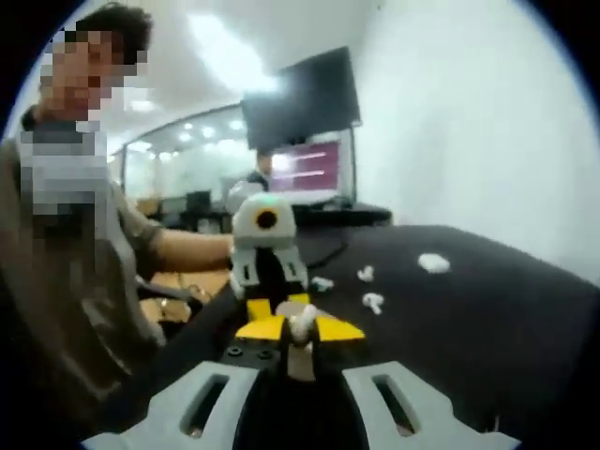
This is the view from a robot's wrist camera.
(1) Tell me the distance from the camera to point <255, 368>. Reply in plain English.
Solution: Roughly 5.7 centimetres from the viewpoint.
(2) What's the z-distance of point <402, 168> from the camera? Reply in plain English.
Solution: That's 109.3 centimetres.
(3) Which of point <278, 332> and point <465, 154> is at the greater distance from the camera? Reply in plain English.
Solution: Point <465, 154>, it's more distant.
